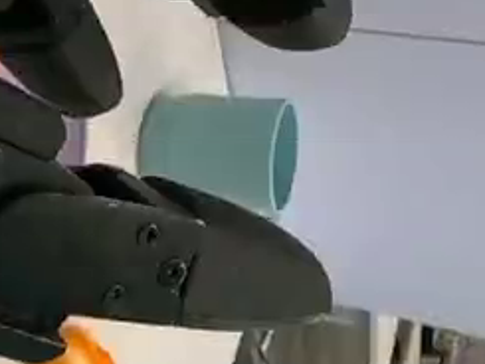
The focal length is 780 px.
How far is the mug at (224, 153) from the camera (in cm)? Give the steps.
Actual size ≈ 11.2 cm
Endpoints: (136, 146), (296, 160)
Size in pixels = √((296 − 136)² + (160 − 146)²) = 161 px
Distance = focal length × actual size ÷ size in pixels = 780 × 11.2 ÷ 161 = 54.3 cm
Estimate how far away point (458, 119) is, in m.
0.611
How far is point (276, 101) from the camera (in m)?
0.518
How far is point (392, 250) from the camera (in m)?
0.739
